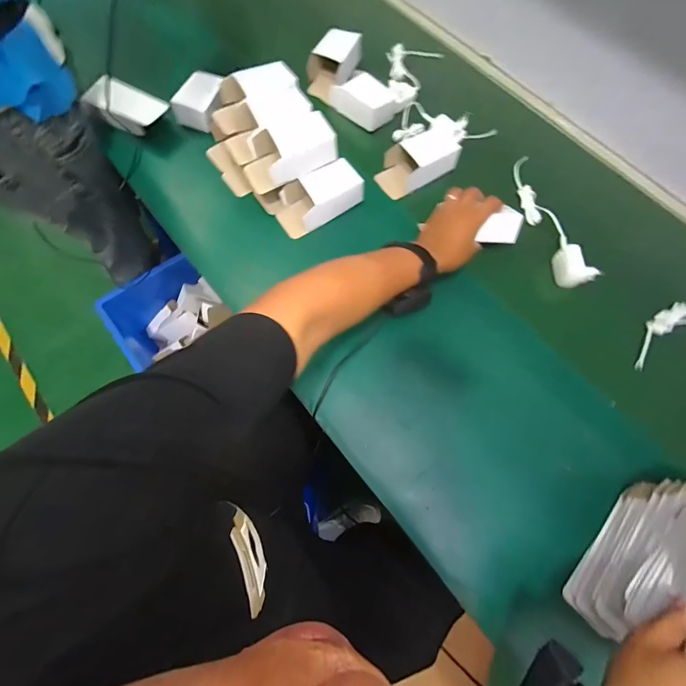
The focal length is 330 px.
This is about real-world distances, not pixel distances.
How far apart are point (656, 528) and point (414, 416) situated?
0.943ft

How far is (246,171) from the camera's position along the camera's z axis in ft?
1.816

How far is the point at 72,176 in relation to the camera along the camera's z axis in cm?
56.6

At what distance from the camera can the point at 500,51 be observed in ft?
5.212

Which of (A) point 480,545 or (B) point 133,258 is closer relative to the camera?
(A) point 480,545

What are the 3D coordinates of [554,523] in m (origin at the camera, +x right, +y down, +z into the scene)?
(0.279, 0.239, 0.448)

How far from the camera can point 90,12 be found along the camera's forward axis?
70.1cm

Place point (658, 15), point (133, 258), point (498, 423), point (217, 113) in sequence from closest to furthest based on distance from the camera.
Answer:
point (498, 423) < point (217, 113) < point (133, 258) < point (658, 15)

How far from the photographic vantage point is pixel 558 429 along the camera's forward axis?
1.584 ft

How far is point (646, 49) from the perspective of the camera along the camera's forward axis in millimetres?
1267

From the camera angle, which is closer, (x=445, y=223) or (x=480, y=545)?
(x=480, y=545)

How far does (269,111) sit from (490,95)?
63.6cm

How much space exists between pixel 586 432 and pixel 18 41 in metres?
0.977

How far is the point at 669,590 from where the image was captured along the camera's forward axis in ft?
1.065

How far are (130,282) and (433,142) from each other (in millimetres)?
861

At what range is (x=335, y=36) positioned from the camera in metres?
0.674

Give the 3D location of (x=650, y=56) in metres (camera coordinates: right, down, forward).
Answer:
(1.108, -1.034, 1.263)

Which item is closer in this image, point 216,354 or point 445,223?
point 216,354

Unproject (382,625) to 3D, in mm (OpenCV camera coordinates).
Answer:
(65, 474, 554)

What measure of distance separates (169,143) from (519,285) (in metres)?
0.707

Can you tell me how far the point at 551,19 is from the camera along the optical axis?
4.696ft

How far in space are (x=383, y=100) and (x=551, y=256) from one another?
42.1 centimetres

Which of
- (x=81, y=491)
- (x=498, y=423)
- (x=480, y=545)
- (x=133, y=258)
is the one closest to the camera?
(x=81, y=491)
